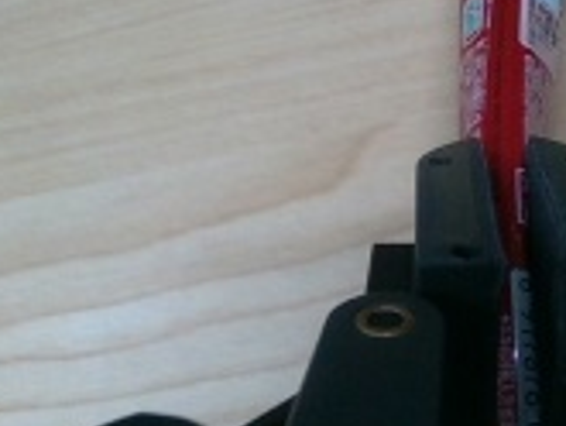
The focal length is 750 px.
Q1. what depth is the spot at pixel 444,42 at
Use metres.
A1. Around 0.159 m.

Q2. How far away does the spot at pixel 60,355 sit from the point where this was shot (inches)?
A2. I'd say 6.1 in.

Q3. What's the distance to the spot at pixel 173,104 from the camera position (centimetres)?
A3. Looks like 17.9 cm.

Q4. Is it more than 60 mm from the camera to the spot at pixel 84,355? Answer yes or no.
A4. yes

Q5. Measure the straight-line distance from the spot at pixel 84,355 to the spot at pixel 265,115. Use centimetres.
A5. Around 6.1 cm.

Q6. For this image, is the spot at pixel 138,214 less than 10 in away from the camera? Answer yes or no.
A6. yes

